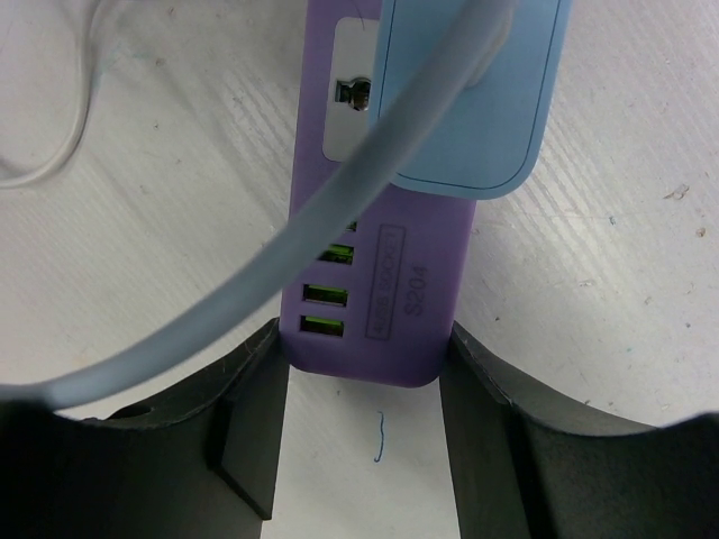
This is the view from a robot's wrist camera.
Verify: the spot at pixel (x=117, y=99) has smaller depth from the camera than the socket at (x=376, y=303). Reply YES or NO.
NO.

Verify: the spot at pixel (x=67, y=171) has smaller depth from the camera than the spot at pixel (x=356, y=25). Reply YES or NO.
NO.

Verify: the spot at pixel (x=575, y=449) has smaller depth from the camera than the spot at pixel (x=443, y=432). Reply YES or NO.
YES.

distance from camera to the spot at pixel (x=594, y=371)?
154 mm.

